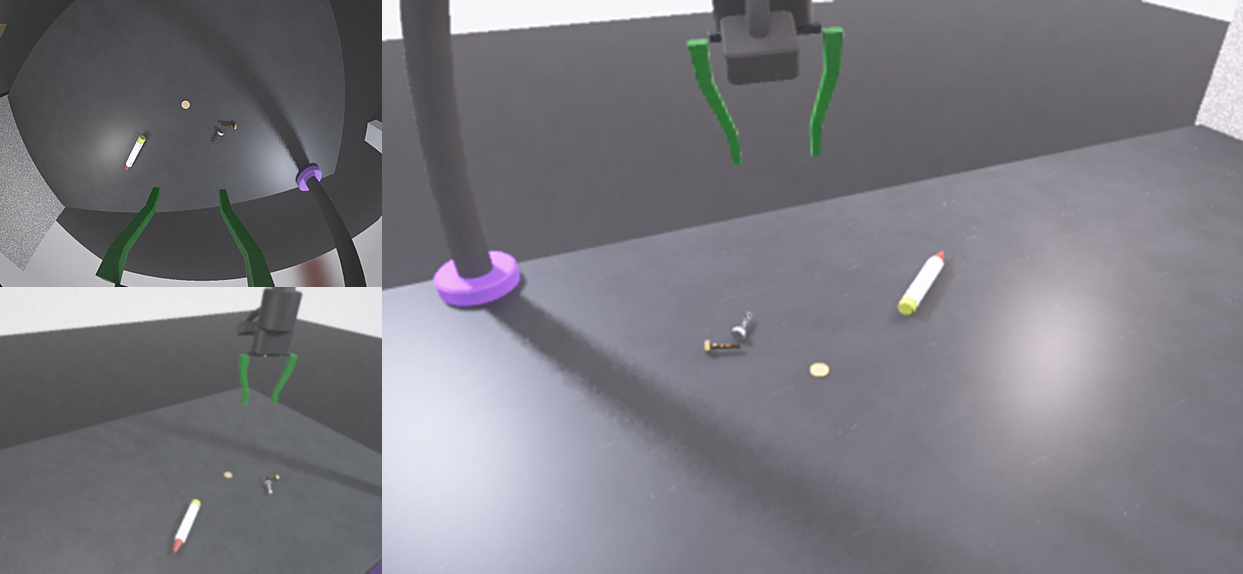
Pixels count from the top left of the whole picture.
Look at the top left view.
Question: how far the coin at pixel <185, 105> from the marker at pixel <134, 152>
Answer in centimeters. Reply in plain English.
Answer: The estimated distance from the marker at pixel <134, 152> to the coin at pixel <185, 105> is 18.0 centimeters.

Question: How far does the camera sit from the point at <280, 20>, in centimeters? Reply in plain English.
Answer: The camera sees the point at <280, 20> at a depth of 21.1 centimeters.

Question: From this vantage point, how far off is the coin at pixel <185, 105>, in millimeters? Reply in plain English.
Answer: The estimated depth of the coin at pixel <185, 105> from the camera is 329 millimeters.

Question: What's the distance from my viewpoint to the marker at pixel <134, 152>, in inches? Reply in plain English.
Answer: The marker at pixel <134, 152> is at a depth of 15.2 inches.

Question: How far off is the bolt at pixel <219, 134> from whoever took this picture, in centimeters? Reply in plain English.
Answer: Measured from the camera, the bolt at pixel <219, 134> is 33.9 centimeters away.

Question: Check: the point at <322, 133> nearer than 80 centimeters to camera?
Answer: Yes.

